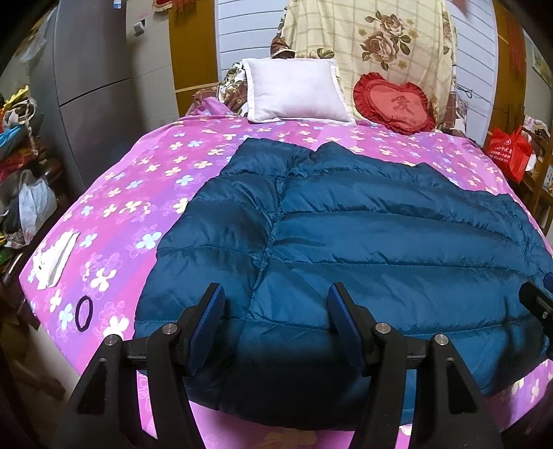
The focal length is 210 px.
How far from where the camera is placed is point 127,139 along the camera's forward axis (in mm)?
1010

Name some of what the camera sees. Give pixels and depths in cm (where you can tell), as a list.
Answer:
- white pillow (293, 90): 66.8 cm
- bed (114, 193): 37.7 cm
- black hair tie (84, 313)

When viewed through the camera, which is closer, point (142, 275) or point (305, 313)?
point (305, 313)

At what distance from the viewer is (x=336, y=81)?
72.7 centimetres

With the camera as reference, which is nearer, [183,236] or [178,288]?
[178,288]

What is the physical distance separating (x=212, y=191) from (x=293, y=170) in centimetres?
9.5

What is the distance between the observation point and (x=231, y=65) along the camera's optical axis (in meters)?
0.94

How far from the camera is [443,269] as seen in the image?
12.3cm

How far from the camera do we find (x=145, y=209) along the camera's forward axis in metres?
0.33

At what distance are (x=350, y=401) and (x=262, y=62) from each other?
3.333 feet

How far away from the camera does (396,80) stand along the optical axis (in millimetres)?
757

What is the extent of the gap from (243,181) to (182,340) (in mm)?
171

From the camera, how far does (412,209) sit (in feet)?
0.53

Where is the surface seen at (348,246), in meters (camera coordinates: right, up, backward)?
(0.055, -0.011, -0.155)

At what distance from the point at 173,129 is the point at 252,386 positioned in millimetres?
725

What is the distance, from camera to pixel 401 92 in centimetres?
75.9

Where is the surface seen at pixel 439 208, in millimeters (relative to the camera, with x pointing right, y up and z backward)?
(154, 22, -158)

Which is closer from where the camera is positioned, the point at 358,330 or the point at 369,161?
the point at 358,330
